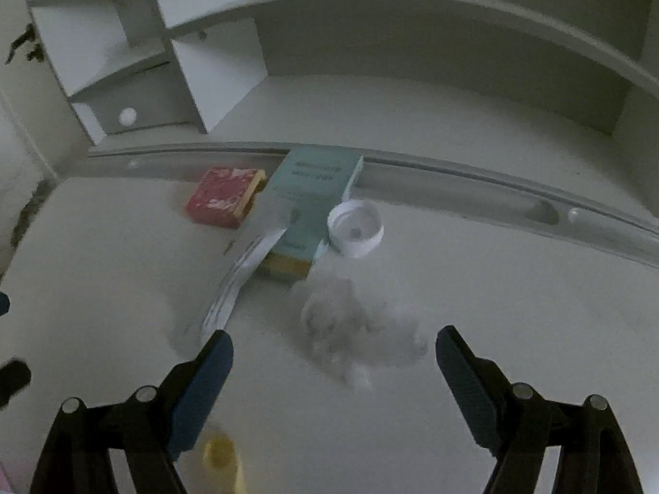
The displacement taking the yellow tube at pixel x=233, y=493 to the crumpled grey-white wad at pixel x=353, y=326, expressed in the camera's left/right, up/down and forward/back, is 5.4cm right, 7.1cm up and 4.9cm forward.
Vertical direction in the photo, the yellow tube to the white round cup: up.
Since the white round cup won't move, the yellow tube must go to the right in the image to meet it.
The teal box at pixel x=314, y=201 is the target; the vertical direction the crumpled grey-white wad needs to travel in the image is up.
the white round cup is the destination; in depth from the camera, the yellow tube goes farther
